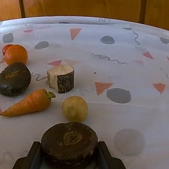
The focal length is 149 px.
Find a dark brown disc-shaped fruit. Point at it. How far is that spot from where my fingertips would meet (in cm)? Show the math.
Where the fingertips would meet: at (69, 146), depth: about 12.9 cm
Dark brown disc-shaped fruit: at (69, 149), depth: about 9.9 cm
Ahead = object depth - fingertip depth = 9.9 - 12.9 = -3.0 cm
Right of the fingertips: about -0.1 cm
Down from the fingertips: about -0.6 cm
Total distance = sqrt(ahead^2 + right^2 + down^2) = sqrt((-3.0)^2 + (-0.1)^2 + (-0.6)^2) = 3.1 cm
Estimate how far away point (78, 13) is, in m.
0.392
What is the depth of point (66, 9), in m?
0.388
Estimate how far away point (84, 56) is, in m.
0.247
